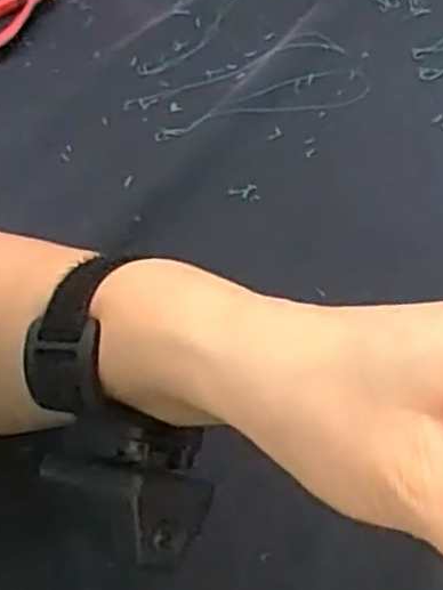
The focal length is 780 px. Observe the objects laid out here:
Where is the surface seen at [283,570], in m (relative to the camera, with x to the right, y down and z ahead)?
(0.029, 0.117, 0.355)

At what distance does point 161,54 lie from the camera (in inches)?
20.63

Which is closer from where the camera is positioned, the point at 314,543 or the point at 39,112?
the point at 314,543

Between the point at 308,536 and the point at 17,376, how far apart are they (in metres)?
0.145

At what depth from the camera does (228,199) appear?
18.01 inches

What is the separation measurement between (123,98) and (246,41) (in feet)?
0.299

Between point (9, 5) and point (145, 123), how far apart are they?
0.162 metres

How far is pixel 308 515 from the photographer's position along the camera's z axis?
1.158 feet

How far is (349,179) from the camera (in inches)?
17.83

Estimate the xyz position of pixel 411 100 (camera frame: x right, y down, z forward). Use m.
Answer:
(0.120, -0.122, 0.471)

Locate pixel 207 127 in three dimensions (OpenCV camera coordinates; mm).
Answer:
(-9, -105, 481)

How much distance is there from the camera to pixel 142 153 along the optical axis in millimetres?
486

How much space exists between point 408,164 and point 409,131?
0.027 m

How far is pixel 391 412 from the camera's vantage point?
199 mm

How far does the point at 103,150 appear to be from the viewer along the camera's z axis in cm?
49.5

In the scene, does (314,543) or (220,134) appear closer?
(314,543)

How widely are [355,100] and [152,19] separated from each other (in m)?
0.166

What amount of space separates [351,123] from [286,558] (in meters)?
0.254

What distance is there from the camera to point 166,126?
49.6 centimetres

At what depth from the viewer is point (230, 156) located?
0.467 m
